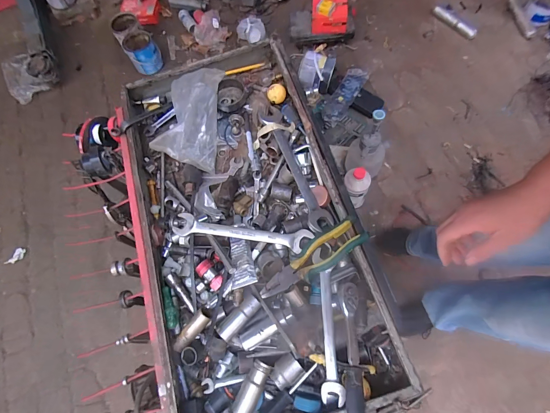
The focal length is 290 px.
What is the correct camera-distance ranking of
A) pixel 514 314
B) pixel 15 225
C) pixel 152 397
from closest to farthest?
pixel 152 397 < pixel 514 314 < pixel 15 225

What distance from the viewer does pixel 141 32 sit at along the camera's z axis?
145.1cm

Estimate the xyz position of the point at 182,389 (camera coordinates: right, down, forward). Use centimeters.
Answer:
(-13.9, 27.4, 44.0)

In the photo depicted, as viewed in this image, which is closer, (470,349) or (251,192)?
(251,192)

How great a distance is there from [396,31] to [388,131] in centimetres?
62.0

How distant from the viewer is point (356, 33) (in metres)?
1.56

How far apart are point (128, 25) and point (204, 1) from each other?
0.44m

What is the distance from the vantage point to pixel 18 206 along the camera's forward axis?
1.30m

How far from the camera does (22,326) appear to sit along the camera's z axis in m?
1.16

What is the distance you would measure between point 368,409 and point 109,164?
2.082 ft

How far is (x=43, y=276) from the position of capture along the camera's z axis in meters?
1.22

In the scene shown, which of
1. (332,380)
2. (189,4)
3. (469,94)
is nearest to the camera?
(332,380)

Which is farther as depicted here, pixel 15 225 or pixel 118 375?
pixel 15 225

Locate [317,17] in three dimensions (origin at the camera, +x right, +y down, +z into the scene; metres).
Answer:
(0.200, -0.879, 1.368)

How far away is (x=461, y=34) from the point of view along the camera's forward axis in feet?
5.07

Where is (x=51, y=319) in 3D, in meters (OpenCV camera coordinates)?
(-0.873, 0.443, 1.146)

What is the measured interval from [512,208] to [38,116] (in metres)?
1.89

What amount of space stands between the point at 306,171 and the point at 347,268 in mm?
197

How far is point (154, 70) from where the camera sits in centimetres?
149.4

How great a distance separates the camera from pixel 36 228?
4.200ft

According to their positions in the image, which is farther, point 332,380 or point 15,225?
point 15,225

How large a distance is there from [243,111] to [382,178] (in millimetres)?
826

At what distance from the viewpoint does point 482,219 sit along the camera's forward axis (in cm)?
36.9
